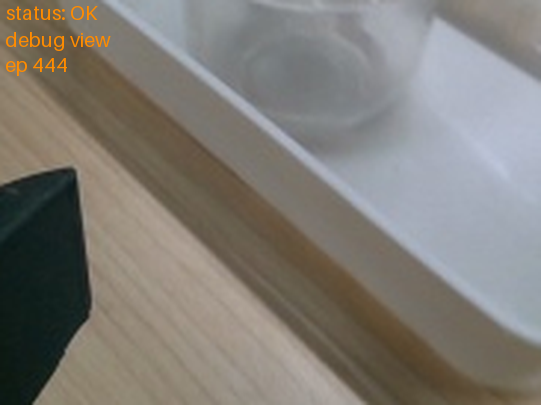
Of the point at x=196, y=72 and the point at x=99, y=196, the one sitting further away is the point at x=99, y=196.
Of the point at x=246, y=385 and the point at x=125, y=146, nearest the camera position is the point at x=246, y=385.
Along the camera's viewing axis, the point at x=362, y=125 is 22.4 centimeters out.
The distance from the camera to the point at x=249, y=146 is 17.6 centimeters.
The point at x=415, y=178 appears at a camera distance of 21.2 centimeters.
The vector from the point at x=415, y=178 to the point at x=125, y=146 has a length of 9.9 centimeters.
